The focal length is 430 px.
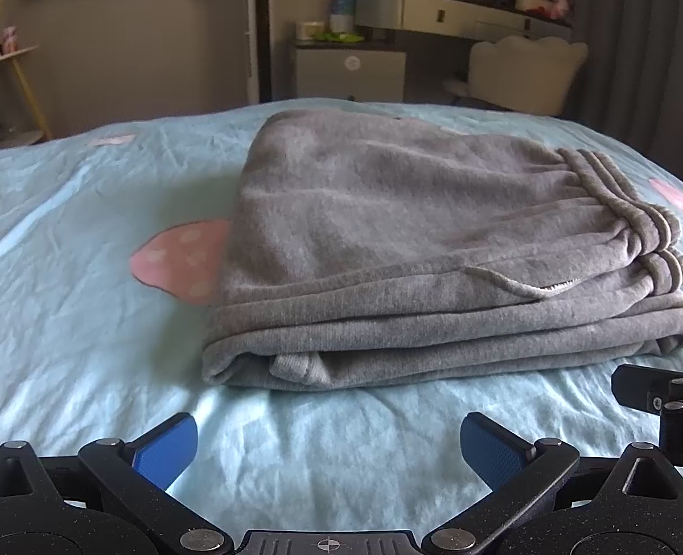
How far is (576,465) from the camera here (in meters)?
0.080

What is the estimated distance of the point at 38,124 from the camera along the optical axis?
1.468 metres

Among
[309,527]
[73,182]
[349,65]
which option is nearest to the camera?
[309,527]

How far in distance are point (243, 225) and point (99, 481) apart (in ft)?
0.634

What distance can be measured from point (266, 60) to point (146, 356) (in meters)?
1.499

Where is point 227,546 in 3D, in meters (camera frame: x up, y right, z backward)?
(-0.043, -0.019, -0.058)

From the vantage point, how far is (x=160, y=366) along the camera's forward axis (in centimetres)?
20.7

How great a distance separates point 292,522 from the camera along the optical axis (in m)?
0.147

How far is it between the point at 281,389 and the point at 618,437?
17.7 cm

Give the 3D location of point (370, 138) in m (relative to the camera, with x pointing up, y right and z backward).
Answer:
(0.104, 0.022, -0.309)

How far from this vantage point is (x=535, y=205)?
0.920 feet

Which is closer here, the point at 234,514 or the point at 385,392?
the point at 234,514

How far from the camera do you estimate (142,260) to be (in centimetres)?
28.2

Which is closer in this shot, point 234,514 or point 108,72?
point 234,514

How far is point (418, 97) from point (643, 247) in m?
1.493

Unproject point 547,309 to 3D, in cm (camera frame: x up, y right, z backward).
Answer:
(-1.4, 10.2, -19.4)

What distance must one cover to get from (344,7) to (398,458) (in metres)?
1.737

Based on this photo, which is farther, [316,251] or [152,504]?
[316,251]

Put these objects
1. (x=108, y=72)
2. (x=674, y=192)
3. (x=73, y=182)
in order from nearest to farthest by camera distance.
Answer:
(x=73, y=182)
(x=674, y=192)
(x=108, y=72)

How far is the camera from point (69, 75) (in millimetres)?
1451

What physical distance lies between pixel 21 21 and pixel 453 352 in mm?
2129

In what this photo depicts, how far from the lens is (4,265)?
0.914 ft

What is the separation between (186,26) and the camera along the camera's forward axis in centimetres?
148.8
